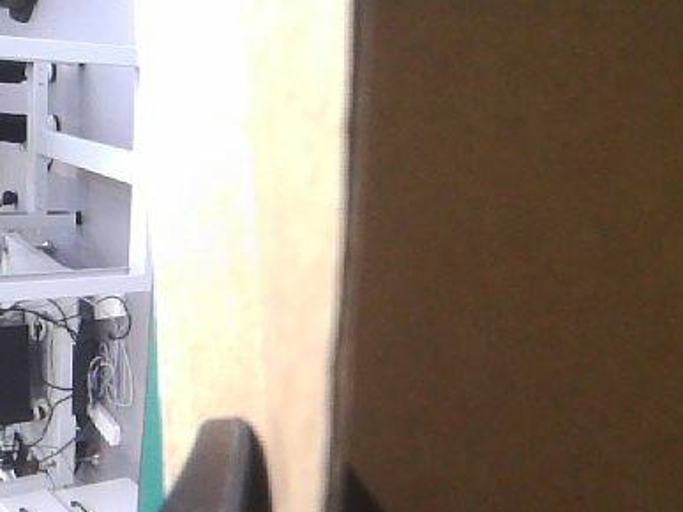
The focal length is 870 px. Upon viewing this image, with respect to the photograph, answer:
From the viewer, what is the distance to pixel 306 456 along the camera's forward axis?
0.327ft

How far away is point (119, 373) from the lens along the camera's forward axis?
237.5 centimetres

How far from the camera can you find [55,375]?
2512mm

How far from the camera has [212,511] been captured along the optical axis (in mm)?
90
